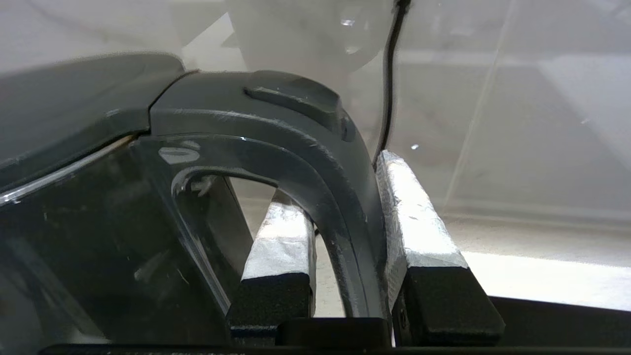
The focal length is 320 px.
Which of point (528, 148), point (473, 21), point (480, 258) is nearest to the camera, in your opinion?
point (473, 21)

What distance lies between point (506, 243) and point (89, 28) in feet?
1.524

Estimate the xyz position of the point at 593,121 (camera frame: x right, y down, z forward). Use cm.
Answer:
(24.4, -5.5, 27.8)

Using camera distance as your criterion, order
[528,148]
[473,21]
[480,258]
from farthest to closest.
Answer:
[480,258] > [528,148] > [473,21]

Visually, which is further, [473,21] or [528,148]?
[528,148]

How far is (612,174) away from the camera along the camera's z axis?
12.21 inches

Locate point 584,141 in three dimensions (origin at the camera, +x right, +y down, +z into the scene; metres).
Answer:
(0.248, -0.039, 0.291)

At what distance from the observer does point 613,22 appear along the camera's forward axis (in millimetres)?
230

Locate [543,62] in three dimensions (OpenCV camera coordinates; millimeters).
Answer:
(182, -96, 252)

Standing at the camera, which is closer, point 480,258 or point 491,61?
point 491,61

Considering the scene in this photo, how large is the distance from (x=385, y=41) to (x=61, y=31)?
0.277 meters

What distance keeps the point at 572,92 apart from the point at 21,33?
0.475 meters

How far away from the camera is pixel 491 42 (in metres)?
0.247

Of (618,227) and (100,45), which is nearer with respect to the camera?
(100,45)

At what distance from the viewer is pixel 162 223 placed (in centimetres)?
10.9

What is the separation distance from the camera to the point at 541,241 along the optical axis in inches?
14.10

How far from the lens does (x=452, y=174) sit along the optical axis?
330 millimetres

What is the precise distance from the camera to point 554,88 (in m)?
0.264

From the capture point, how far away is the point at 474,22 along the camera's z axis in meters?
0.240

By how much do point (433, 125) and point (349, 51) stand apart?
0.105 m

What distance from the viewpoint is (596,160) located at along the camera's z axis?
30.2cm

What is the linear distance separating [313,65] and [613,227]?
36.7 centimetres

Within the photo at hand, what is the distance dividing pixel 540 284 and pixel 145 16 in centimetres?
45.5
